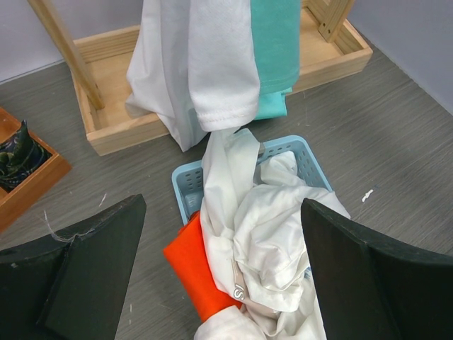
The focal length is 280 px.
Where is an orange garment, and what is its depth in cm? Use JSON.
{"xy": [186, 255], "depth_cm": 31.8}
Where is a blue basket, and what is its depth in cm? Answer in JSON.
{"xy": [187, 175], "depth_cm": 40.0}
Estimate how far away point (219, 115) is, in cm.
23.1
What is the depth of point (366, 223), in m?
0.458
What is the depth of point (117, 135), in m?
0.458
